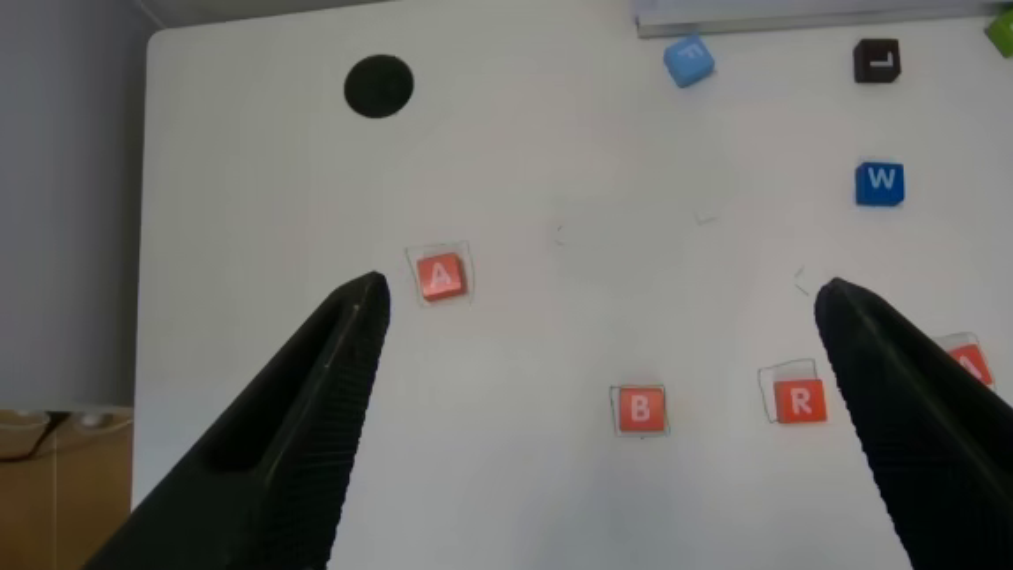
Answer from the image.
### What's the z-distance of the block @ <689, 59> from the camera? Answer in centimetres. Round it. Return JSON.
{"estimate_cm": 45}

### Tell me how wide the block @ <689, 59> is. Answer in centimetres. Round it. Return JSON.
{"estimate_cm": 3}

